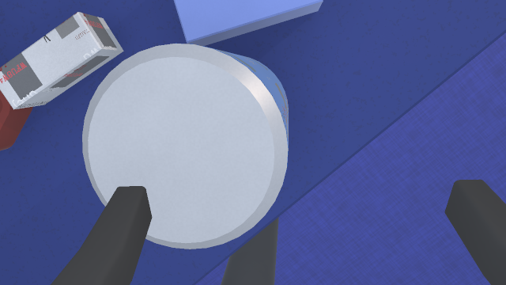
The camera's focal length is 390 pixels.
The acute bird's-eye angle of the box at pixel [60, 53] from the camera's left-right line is 31°.
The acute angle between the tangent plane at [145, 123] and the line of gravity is 90°.
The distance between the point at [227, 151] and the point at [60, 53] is 6 inches.
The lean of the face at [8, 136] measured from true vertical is 0°.
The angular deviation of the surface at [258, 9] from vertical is 90°.
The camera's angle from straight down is 12°.
